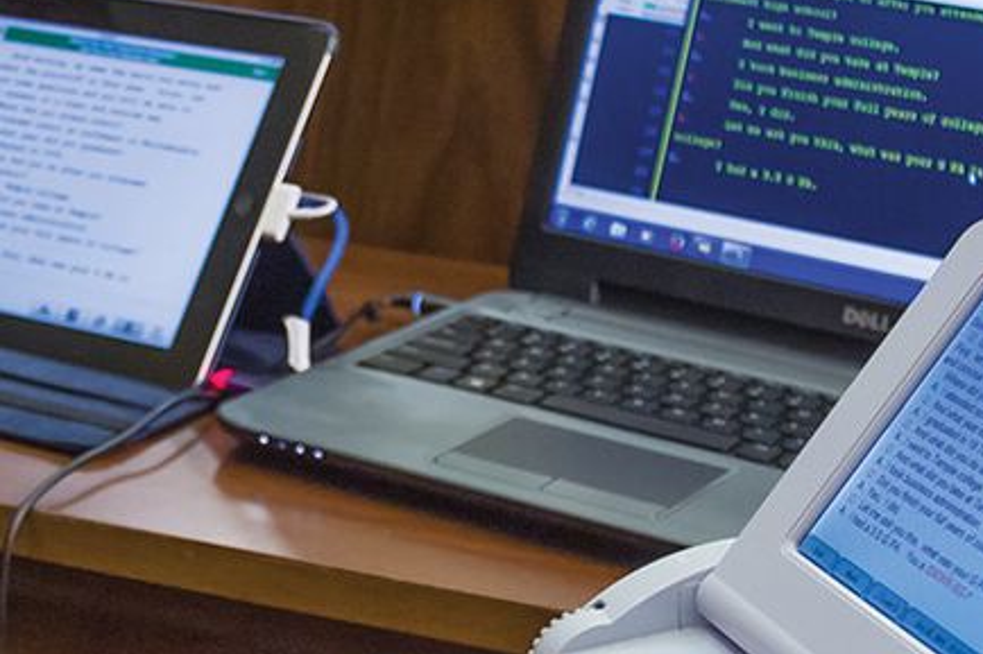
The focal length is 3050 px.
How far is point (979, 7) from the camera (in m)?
1.45
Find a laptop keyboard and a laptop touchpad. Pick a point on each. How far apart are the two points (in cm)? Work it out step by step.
Laptop keyboard: pixel (612, 388), depth ≈ 141.8 cm
Laptop touchpad: pixel (585, 462), depth ≈ 133.3 cm
Gap in the image plane ≈ 3.7 cm
Depth gap = 141.8 − 133.3 = 8.5 cm
Total distance = √(gap in the image plane² + depth gap²) = √(3.7² + 8.5²) = 9.3 cm
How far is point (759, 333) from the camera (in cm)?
151.3
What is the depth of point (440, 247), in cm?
174.0
